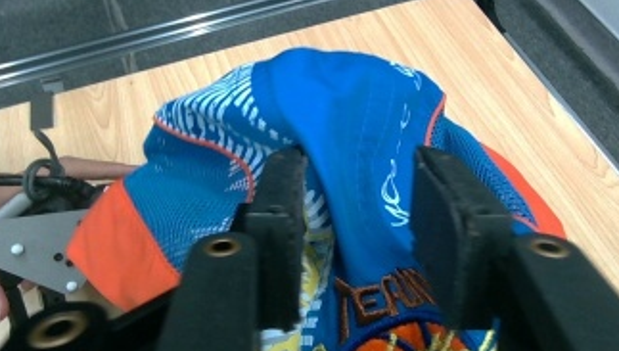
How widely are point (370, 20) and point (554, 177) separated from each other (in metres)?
0.279

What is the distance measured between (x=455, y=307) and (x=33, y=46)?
57.86 inches

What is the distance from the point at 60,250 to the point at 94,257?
0.067 m

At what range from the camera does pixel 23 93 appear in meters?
1.166

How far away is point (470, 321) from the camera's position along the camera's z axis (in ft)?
0.243

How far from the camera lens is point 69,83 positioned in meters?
1.183

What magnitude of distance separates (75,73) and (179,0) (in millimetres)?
392

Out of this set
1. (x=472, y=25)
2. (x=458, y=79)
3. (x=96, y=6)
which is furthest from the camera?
(x=96, y=6)

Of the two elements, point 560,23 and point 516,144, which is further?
point 560,23

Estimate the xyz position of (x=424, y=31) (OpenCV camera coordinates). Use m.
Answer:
(0.143, -0.179, 0.504)

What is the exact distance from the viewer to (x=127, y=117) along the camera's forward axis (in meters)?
0.426

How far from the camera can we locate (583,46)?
1.337 meters

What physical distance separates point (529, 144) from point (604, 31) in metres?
1.190

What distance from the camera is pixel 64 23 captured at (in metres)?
1.262

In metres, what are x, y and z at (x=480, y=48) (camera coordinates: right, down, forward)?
(0.210, -0.155, 0.496)

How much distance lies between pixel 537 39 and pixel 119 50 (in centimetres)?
134.8

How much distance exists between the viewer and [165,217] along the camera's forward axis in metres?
0.176

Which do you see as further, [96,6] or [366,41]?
[96,6]

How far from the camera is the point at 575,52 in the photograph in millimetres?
1343

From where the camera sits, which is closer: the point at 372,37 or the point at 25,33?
the point at 372,37

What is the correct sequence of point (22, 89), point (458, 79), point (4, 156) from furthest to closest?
point (22, 89)
point (458, 79)
point (4, 156)

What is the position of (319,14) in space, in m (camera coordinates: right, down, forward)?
(0.033, -0.535, 1.356)

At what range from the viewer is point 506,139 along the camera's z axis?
0.439 m
